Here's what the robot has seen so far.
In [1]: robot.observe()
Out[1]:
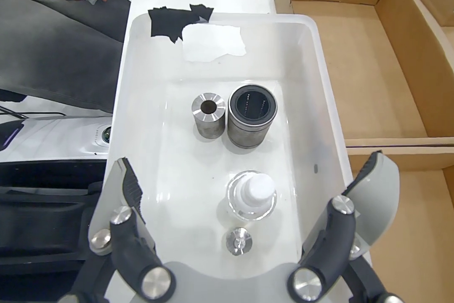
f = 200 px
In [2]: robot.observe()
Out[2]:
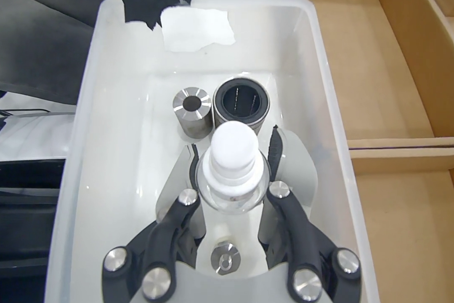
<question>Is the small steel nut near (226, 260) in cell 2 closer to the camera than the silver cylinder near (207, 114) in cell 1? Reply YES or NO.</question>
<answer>YES</answer>
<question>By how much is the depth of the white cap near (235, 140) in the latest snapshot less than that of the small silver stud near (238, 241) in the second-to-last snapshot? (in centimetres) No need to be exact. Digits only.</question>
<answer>10</answer>
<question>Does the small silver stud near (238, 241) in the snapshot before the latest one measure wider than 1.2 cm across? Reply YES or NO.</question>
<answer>YES</answer>
